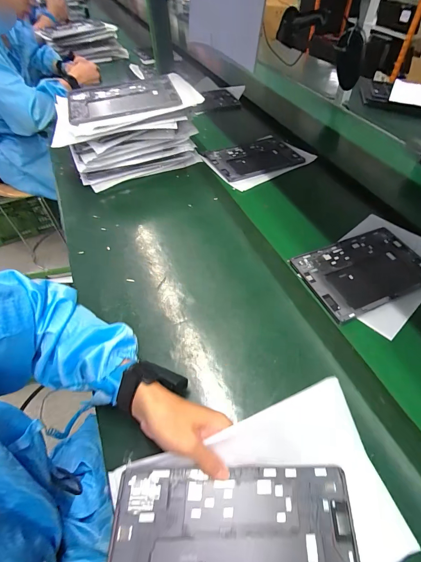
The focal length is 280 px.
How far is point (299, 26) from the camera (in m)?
0.926
